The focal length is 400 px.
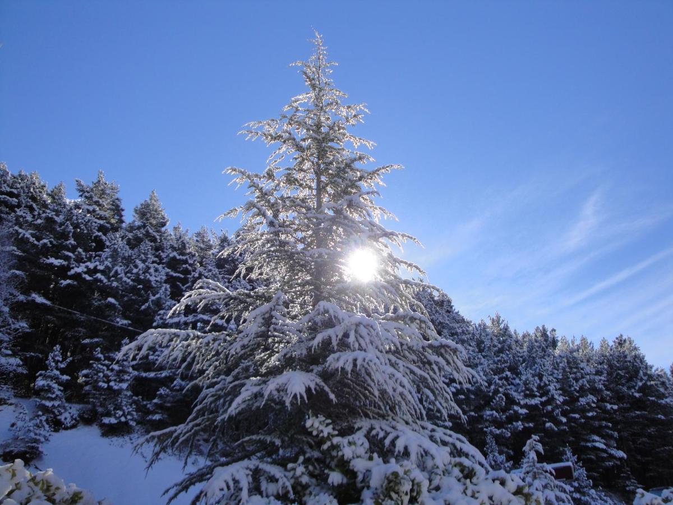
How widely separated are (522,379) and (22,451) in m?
33.0

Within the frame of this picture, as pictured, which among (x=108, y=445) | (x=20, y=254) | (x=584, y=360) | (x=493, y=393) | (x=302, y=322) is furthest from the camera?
(x=584, y=360)

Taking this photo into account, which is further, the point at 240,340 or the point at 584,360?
the point at 584,360

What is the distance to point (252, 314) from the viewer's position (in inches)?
281

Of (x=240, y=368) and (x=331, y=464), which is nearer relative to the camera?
(x=331, y=464)

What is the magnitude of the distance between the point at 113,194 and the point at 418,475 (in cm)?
4672

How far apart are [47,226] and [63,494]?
2889cm

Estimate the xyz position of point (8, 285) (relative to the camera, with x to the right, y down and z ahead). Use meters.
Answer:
(-19.14, 1.91, 23.25)

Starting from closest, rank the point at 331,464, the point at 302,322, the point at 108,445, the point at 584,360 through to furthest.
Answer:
the point at 331,464
the point at 302,322
the point at 108,445
the point at 584,360

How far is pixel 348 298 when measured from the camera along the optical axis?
938cm

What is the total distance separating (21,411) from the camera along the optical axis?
19.2 meters

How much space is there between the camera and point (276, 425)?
7.48 metres

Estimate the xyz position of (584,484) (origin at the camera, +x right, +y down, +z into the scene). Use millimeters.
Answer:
(15122, 14163, 24359)

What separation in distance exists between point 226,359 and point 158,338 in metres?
1.61

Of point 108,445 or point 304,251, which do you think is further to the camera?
point 108,445

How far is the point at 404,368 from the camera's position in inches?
311

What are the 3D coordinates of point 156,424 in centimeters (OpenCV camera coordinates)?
(-1090, 1042, 2419)

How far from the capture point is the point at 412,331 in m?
7.43

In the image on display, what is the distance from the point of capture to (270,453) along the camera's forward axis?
7176mm

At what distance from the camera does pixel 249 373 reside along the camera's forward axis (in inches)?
328

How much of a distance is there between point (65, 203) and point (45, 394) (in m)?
17.0

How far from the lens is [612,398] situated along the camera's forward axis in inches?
1558

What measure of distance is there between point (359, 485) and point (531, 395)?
32.7 m
